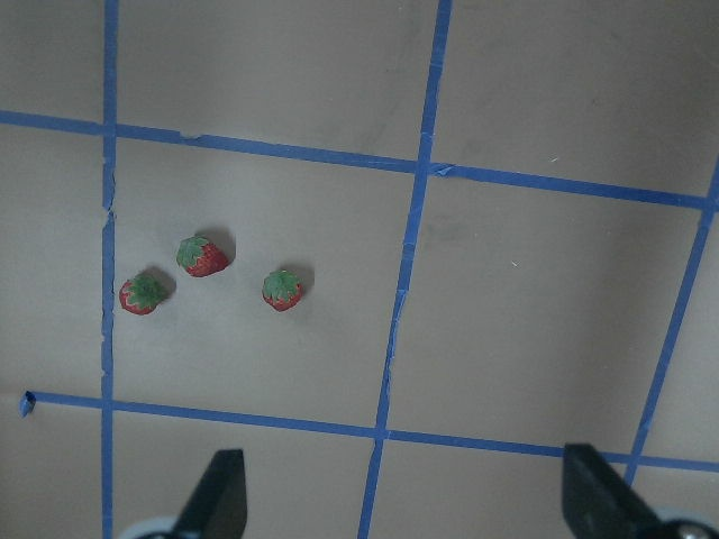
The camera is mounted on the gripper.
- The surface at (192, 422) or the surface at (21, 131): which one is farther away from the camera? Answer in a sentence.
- Ranking the surface at (192, 422) and the surface at (21, 131) by depth, the farther comes out as the surface at (192, 422).
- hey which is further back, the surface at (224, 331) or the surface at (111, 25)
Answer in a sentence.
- Between the surface at (224, 331) and the surface at (111, 25), the one lying at greater depth is the surface at (224, 331).
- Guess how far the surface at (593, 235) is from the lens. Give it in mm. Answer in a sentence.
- The camera is separated from the surface at (593, 235) by 422 millimeters.
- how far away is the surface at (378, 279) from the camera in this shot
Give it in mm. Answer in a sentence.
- The estimated depth of the surface at (378, 279) from the camera is 431 millimeters.
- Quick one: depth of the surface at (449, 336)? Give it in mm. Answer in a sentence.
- The surface at (449, 336) lies at roughly 444 millimeters from the camera.
